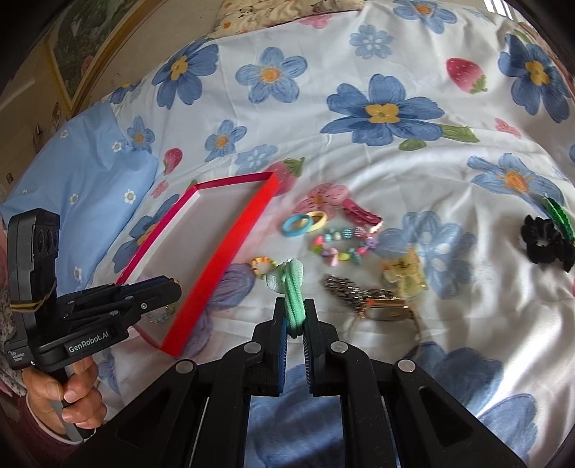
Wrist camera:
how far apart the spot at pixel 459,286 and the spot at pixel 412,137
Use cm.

30.8 cm.

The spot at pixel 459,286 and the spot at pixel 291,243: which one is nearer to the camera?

The spot at pixel 459,286.

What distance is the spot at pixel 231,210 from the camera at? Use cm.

34.4 cm.

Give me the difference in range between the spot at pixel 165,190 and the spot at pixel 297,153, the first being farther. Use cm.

17.5 cm.

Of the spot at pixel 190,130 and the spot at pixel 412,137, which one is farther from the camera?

The spot at pixel 190,130.

